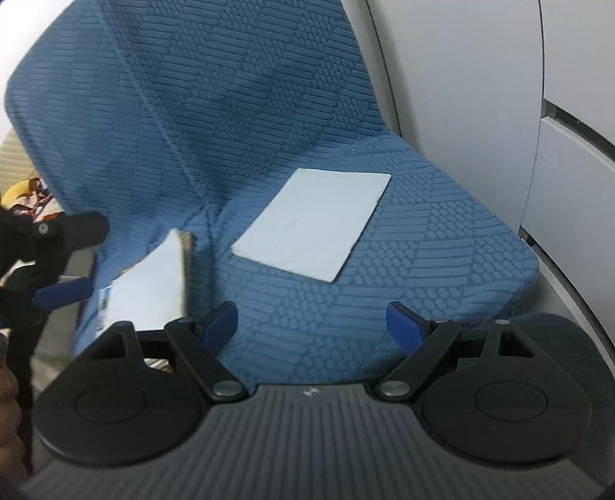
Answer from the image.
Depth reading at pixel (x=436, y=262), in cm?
Approximately 29.9cm
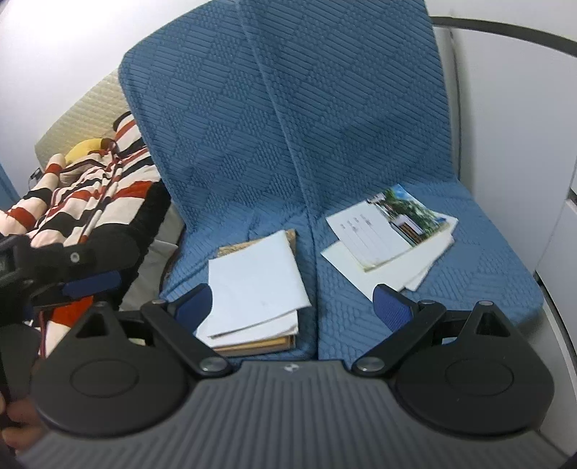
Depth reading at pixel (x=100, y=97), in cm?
Approximately 123.6cm
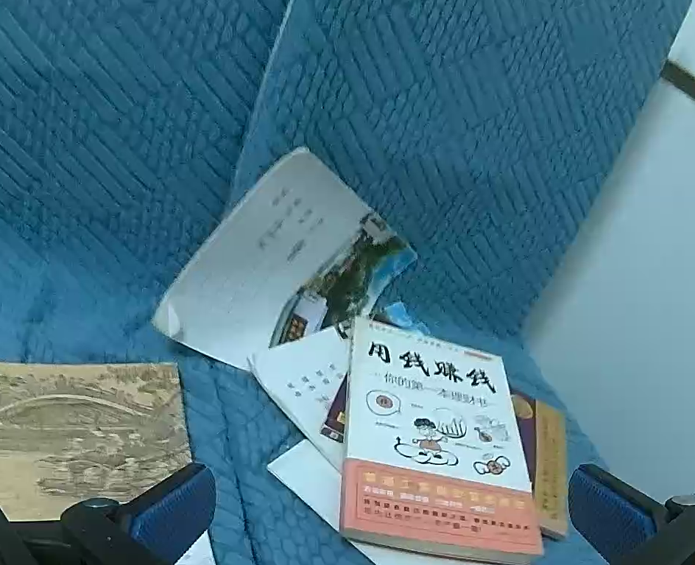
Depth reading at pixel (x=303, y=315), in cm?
Approximately 48.7cm
